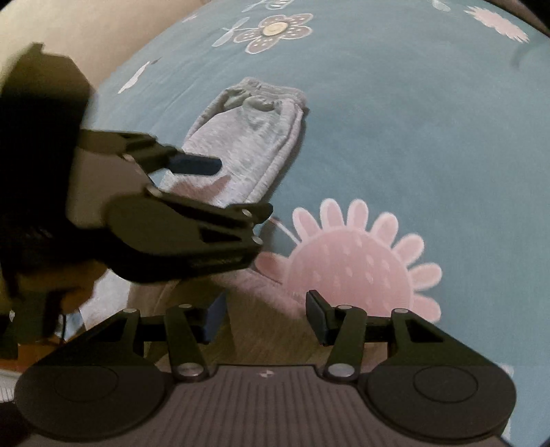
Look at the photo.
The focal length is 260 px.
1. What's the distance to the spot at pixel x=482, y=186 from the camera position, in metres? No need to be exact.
The camera is 0.16 metres from the spot at pixel x=482, y=186.
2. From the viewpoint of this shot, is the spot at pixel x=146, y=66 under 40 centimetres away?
No
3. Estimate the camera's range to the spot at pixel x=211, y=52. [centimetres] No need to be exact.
The spot at pixel x=211, y=52 sits about 42 centimetres away.
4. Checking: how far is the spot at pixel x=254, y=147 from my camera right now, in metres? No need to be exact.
It's roughly 0.25 metres from the lens.
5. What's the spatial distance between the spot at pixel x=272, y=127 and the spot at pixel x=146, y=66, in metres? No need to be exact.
Straight line: 0.61 metres.
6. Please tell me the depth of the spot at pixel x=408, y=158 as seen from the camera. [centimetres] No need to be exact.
20 centimetres or so.
